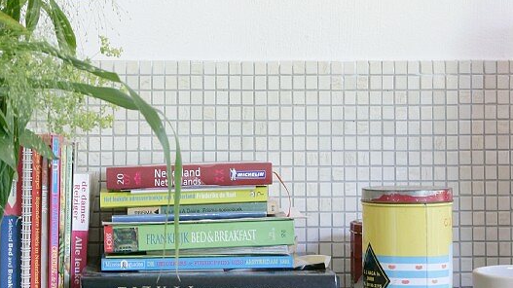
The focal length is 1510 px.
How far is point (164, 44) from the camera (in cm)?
204.9
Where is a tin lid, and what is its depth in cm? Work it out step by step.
Pixel: (407, 195)
Endpoints: (362, 195), (452, 195)
Size in the image = 452 - 362 = 90 px
Physical size: about 10.4 cm
Depth = focal length * physical size / size in the image = 1510 * 10.4 / 90 = 174.5 cm
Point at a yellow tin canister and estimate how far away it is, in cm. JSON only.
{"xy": [407, 282], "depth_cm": 174.4}
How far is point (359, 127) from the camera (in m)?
2.047
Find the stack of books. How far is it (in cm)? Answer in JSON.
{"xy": [209, 282], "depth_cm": 176.8}
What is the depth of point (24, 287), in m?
1.849
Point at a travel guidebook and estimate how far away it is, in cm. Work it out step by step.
Pixel: (196, 234)
Endpoints: (103, 238), (292, 230)
Size in the image = sqrt((292 - 103)^2 + (238 - 230)^2) = 189 px
Physical size: about 22.7 cm
Depth = focal length * physical size / size in the image = 1510 * 22.7 / 189 = 181.4 cm
